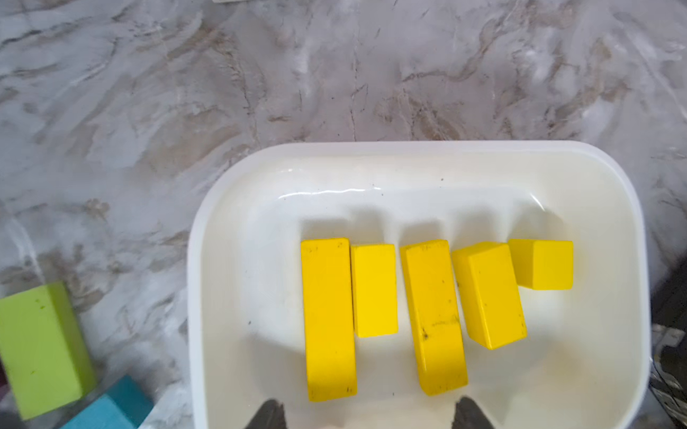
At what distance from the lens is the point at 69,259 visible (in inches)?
8.35

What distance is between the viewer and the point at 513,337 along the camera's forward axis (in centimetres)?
21.1

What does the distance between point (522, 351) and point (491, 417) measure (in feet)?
0.17

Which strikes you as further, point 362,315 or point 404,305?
point 404,305

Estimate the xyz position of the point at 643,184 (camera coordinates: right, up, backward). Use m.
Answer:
(0.239, 0.022, -0.265)

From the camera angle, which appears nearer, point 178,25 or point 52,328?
point 52,328

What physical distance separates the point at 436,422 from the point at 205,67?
24.3 cm

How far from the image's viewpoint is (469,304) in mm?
221

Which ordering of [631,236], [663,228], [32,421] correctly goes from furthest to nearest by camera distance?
[663,228] > [32,421] > [631,236]

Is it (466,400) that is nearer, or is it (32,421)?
(466,400)

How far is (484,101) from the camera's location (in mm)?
244

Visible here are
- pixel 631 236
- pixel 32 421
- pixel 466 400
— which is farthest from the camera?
pixel 32 421

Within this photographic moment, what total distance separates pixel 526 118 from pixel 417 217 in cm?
11.0

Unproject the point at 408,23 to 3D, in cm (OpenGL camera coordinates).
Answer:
(4.5, 12.0, -23.7)

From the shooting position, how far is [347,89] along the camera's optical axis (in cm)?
23.1

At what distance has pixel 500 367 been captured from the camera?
0.784 ft

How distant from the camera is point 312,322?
0.21m

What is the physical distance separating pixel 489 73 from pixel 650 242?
7.22 inches

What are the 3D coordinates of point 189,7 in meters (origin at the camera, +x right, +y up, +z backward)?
(-0.090, 0.114, -0.219)

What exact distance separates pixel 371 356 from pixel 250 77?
0.590 ft

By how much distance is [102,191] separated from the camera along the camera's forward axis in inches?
8.43

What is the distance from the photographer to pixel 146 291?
217mm

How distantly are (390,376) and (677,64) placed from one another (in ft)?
1.07
